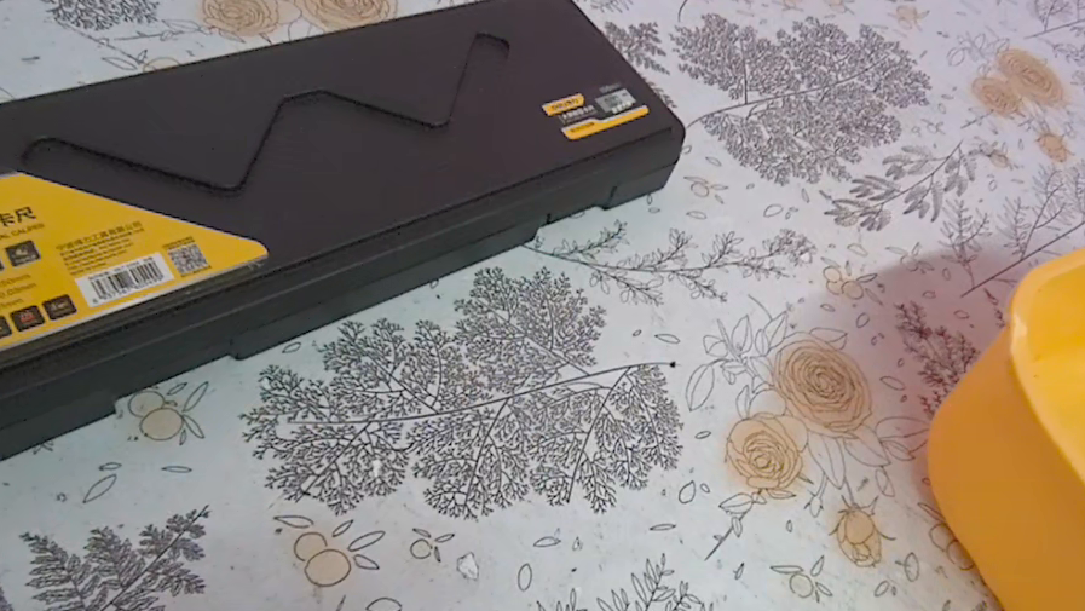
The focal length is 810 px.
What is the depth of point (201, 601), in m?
0.204
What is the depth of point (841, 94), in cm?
39.5
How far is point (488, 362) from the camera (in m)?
0.263
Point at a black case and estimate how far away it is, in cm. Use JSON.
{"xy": [373, 149], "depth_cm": 26.0}
